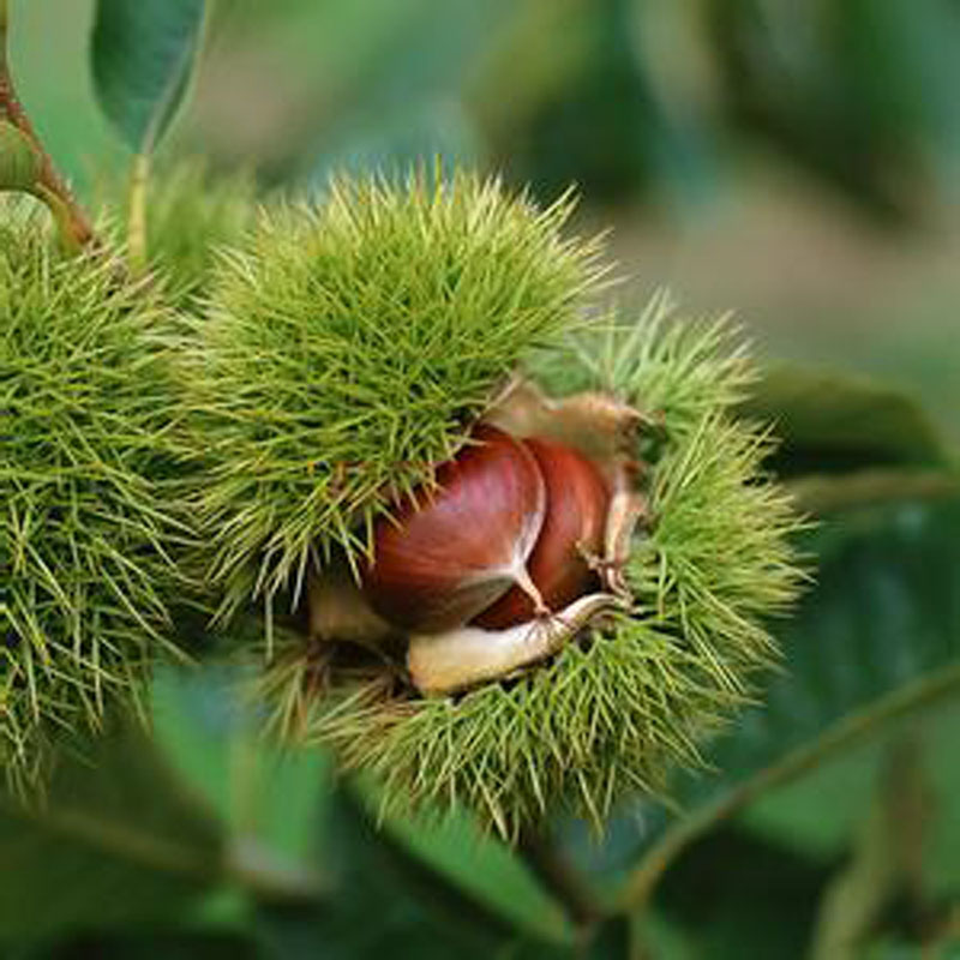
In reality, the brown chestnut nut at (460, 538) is 3 cm wide.
